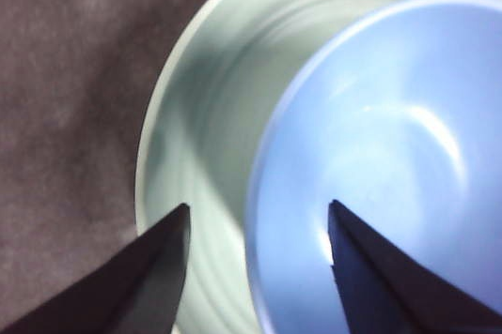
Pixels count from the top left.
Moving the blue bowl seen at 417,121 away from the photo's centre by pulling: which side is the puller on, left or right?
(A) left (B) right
B
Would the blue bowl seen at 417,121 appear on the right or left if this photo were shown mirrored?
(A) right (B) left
B
